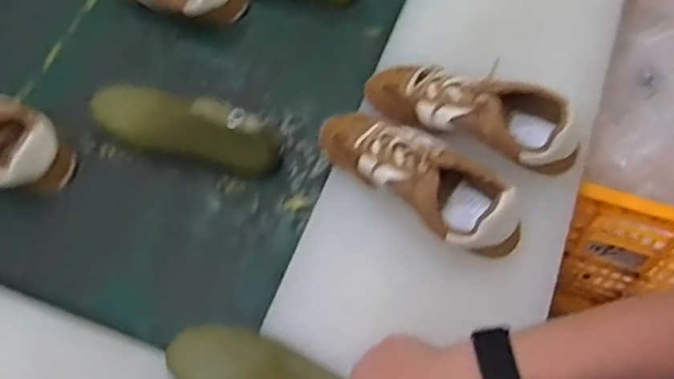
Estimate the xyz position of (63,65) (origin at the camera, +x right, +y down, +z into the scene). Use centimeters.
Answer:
(-34.9, -15.9, 82.5)

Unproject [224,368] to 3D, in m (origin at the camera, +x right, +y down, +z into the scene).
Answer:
(-0.097, 0.154, 0.554)

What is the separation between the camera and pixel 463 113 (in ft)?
2.060

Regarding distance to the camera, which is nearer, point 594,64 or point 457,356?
point 457,356

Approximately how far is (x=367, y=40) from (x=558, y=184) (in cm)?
30.4

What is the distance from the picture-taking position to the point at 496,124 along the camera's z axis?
0.618m

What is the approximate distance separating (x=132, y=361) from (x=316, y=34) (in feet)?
1.492

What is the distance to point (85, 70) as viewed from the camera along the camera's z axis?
32.29 inches

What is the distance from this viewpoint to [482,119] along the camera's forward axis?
2.039 feet

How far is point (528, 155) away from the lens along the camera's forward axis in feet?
2.022

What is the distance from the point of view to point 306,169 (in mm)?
725

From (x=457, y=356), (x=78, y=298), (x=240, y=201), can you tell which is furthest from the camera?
(x=240, y=201)

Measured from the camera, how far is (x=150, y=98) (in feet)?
2.338

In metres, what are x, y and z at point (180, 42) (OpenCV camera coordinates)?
(-0.202, -0.189, 0.834)

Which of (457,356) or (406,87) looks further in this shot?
(406,87)

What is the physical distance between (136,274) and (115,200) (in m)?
0.102

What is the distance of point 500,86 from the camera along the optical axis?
63.0 cm

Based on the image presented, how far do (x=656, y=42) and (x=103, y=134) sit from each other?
82.7 centimetres

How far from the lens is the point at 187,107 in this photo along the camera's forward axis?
693 millimetres

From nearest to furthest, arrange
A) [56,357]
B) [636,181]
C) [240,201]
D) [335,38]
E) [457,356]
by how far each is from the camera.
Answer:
[457,356] < [56,357] < [240,201] < [335,38] < [636,181]

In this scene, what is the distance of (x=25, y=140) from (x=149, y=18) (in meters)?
0.240

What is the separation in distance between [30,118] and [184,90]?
7.13 inches

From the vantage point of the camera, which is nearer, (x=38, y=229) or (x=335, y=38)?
(x=38, y=229)
